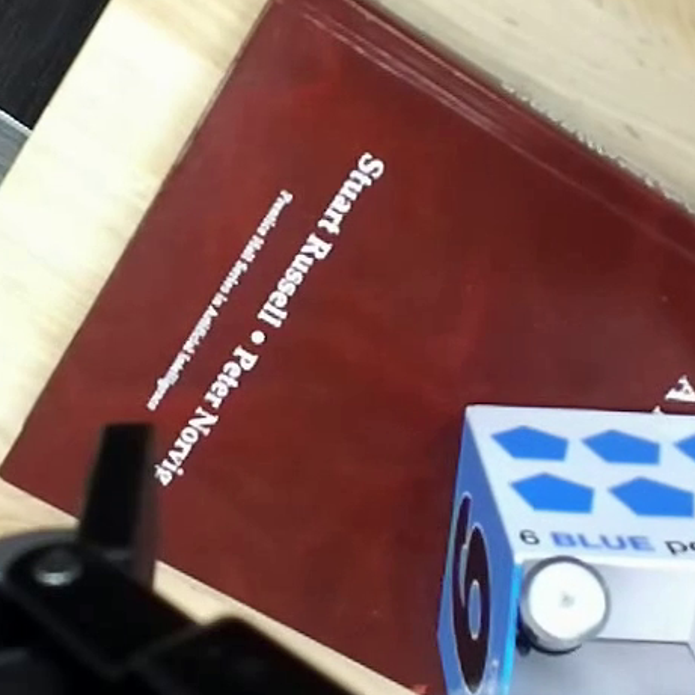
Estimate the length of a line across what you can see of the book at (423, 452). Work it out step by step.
Real size ≈ 19.3 cm
Endpoints: (308, 633), (610, 161)
Size in the image = √((610 - 308)² + (633 - 161)²) = 560 px
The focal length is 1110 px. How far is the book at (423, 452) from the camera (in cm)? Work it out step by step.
Depth = focal length × real size / size in the image = 1110 × 19.3 / 560 = 38.3 cm
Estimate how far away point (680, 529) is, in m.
0.295
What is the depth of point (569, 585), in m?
0.259
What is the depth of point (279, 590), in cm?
39.4
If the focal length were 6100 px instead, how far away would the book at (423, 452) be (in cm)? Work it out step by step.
Depth = focal length × real size / size in the image = 6100 × 19.3 / 560 = 210.2 cm
